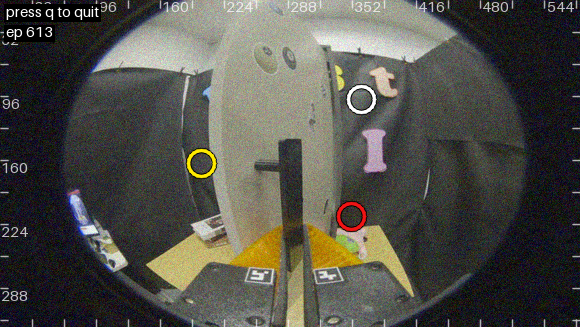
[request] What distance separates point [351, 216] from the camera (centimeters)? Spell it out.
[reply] Ninety-six centimetres
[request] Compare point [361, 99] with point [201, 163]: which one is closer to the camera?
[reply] Point [361, 99]
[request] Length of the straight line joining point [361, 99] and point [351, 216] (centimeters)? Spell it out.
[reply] Eighty-nine centimetres
